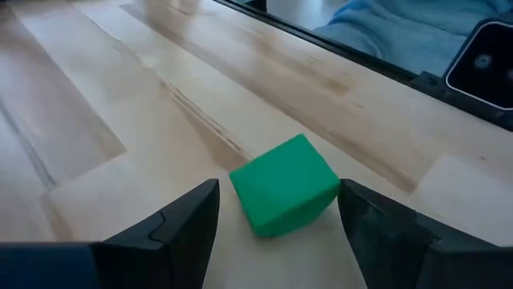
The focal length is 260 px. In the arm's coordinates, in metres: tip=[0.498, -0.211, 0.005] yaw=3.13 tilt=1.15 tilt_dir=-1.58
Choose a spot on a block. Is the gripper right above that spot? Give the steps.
Block: pixel (282, 184)
Spot straight below the gripper: (282, 192)
Error right in the picture ≈ 0.000 m
Error up in the picture ≈ -0.002 m
Picture right, in the arm's axes = (cos(yaw), sin(yaw)) = (cos(3.13), sin(3.13)) = (-1.000, 0.012)
Picture up, in the arm's axes = (-sin(yaw), cos(yaw)) = (-0.012, -1.000)
Move = error right × picture right + error up × picture up = 0.000 × (-1.000, 0.012) + (-0.002) × (-0.012, -1.000) = (0.000, 0.002) m
Goal = tip + move = (0.498, -0.211) + (0.000, 0.002) = (0.498, -0.209) m
Length of the move = √(0.000² + 0.002²) = 0.002 m
Lined up (within 0.02 m)? 0.002 < 0.02, so yes
